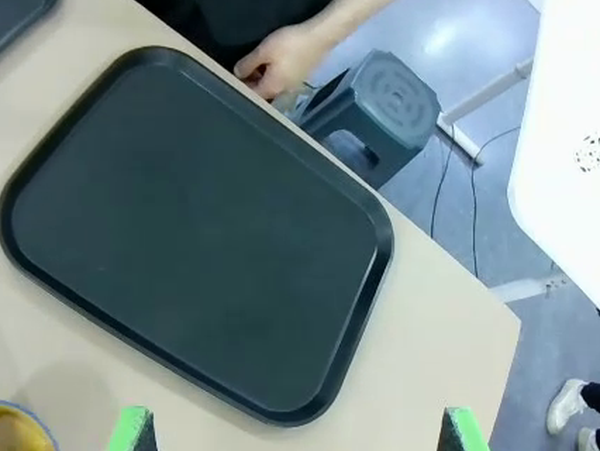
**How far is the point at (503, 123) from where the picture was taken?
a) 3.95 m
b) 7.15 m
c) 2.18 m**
c)

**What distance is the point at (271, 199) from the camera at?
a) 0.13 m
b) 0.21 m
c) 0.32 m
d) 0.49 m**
d)

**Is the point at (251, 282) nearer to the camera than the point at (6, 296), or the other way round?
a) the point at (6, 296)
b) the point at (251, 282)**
a)

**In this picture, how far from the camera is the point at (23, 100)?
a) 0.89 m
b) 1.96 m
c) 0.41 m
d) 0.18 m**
c)

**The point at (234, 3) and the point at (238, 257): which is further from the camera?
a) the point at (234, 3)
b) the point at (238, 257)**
a)

